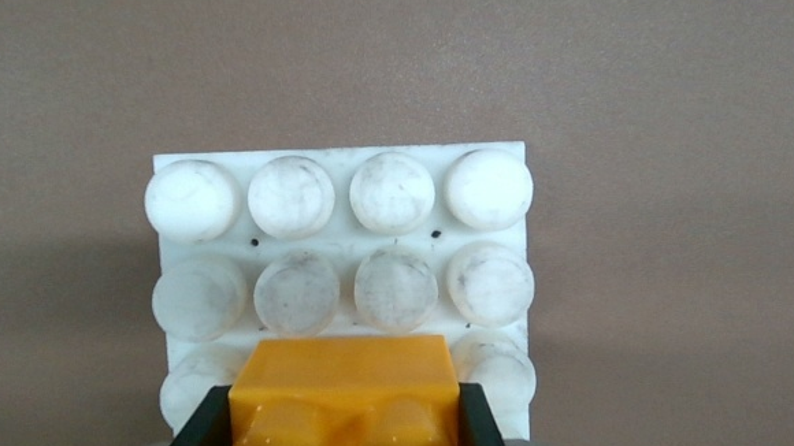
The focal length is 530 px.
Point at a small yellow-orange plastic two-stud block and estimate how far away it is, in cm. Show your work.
Location: (344, 426)
Edge pixels: (232, 435), (459, 429)
Span in the image = √((459 − 232)² + (435 − 429)²) = 227 px
Physical span ≈ 6.0 cm
Depth = focal length × physical span ÷ span in the image = 530 × 6.0 ÷ 227 = 14.0 cm
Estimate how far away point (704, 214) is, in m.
0.195
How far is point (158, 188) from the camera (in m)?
0.165
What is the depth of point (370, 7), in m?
0.184
